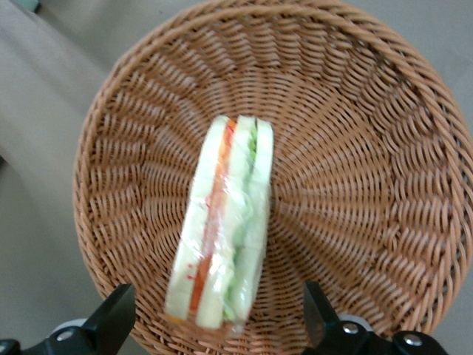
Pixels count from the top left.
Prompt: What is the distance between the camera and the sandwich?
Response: Looking through the camera, the sandwich is about 14.9 cm away.

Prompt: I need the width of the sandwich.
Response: To grasp the sandwich, the gripper must open about 5.1 cm.

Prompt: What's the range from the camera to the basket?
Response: In this image, the depth of the basket is roughly 23.2 cm.

